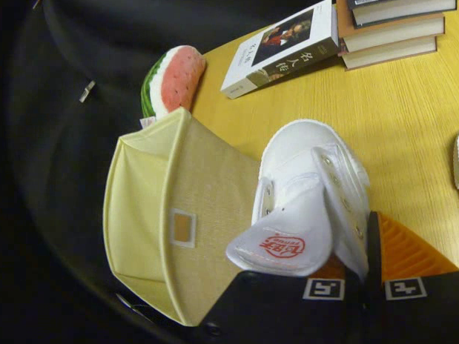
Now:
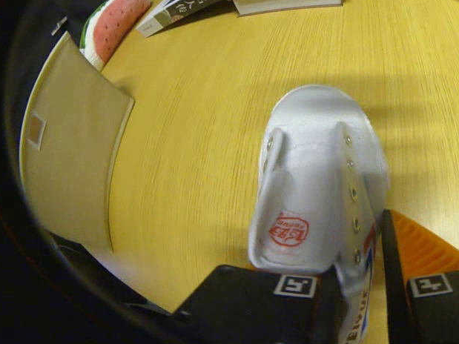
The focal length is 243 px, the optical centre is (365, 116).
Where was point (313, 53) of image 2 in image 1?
[441, 94]
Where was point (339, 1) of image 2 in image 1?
[434, 47]
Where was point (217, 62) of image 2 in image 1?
[356, 113]
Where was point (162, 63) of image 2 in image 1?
[280, 120]
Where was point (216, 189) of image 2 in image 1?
[416, 211]
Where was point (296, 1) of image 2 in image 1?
[400, 51]
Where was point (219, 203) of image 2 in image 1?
[423, 220]
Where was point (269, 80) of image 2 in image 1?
[420, 121]
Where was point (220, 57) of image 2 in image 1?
[356, 108]
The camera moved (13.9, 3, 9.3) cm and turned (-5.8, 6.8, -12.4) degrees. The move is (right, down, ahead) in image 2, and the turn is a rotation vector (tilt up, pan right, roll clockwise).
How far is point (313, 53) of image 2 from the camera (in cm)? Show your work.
Same point in image 1: (441, 94)
Lens distortion: too large to triangulate
Depth by eye ≈ 25.9 cm
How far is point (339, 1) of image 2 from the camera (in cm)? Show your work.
Same point in image 1: (434, 47)
Lens distortion: too large to triangulate
Depth by eye ≈ 30.0 cm
